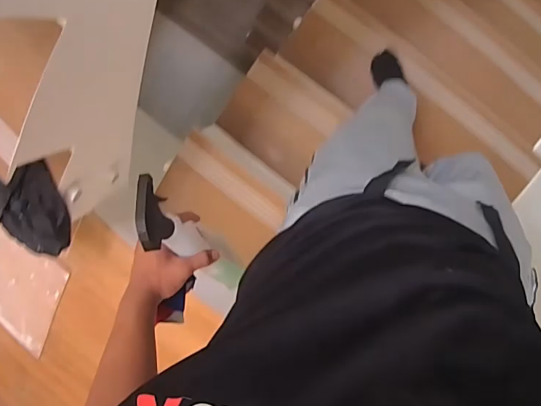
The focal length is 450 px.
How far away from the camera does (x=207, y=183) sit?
3.631ft

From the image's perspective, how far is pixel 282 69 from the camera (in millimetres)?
1280

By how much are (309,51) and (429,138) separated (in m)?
0.453

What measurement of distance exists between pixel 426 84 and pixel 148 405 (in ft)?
4.237

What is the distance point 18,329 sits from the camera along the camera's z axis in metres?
1.332

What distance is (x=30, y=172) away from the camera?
832 millimetres

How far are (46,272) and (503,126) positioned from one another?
1.513 metres

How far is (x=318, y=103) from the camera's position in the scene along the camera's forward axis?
123.8 centimetres

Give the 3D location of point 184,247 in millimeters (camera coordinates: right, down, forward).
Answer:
(-119, 61, 605)

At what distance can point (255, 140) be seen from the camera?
48.38 inches

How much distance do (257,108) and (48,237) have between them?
662 millimetres

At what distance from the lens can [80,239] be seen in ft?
3.650

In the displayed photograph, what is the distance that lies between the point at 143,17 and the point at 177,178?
0.491m

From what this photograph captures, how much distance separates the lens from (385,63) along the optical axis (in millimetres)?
1265

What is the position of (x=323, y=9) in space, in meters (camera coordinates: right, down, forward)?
(0.151, -0.603, 1.304)

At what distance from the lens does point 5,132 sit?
611mm

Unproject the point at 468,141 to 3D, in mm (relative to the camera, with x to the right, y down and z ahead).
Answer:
(620, -191, 1306)
